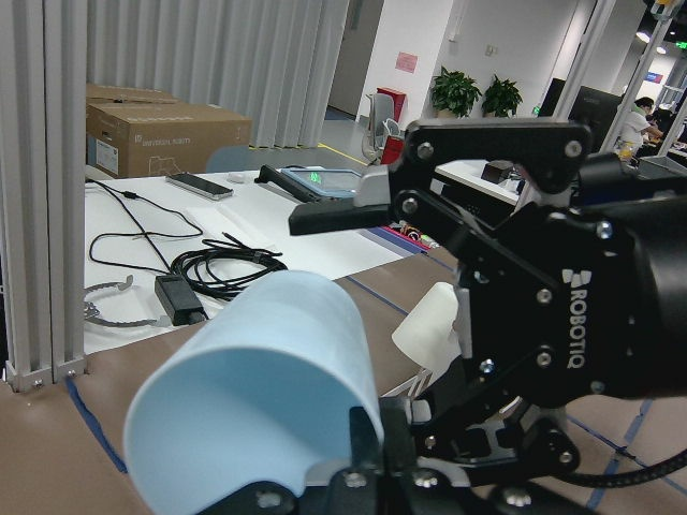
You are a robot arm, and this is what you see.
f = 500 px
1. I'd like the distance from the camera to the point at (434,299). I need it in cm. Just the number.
54.5
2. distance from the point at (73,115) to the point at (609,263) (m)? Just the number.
0.408
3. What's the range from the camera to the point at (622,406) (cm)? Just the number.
71.8
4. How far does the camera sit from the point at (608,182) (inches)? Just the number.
8.5
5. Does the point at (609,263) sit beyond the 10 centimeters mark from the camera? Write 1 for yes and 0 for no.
1
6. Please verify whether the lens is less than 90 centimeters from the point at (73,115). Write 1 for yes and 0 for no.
1
